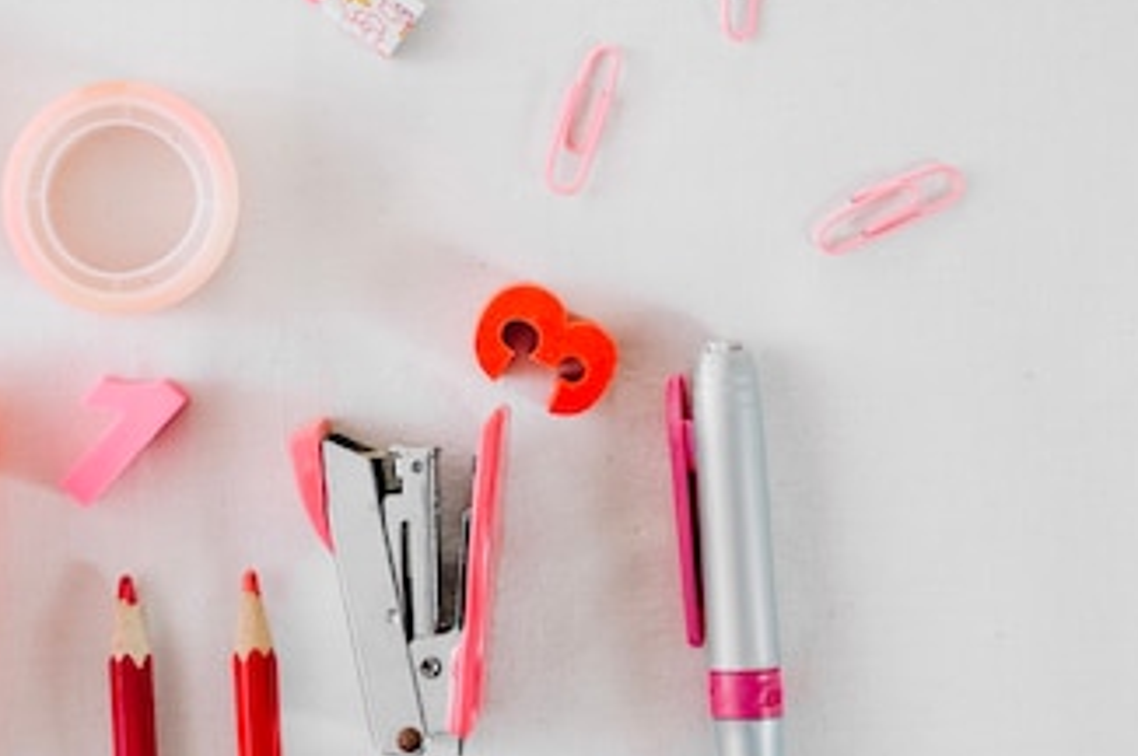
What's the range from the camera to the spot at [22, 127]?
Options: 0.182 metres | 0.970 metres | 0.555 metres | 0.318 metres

0.555 metres

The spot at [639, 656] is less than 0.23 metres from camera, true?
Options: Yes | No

No

